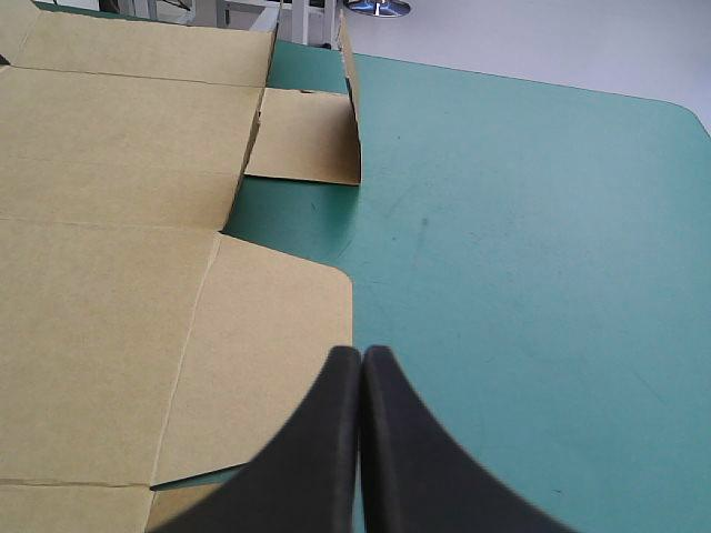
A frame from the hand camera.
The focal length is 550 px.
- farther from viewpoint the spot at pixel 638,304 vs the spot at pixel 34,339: the spot at pixel 638,304
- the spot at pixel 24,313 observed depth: 33.4 cm
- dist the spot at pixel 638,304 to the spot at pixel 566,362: 9.4 cm
